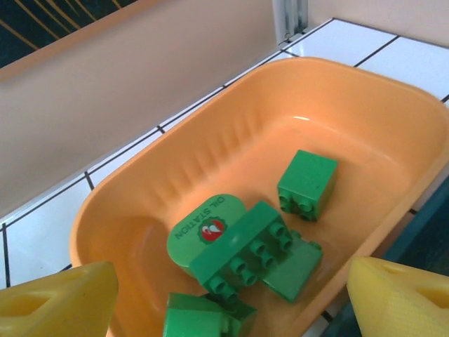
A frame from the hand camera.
(1) How far must I translate sideways so my jaws align with the long green brick at [242, 247]?
Solution: Probably 0.009 m to the right.
(2) Please estimate how far the long green brick at [242, 247] lies ahead of the gripper tips along its pointing axis.
Solution: It's 0.064 m.
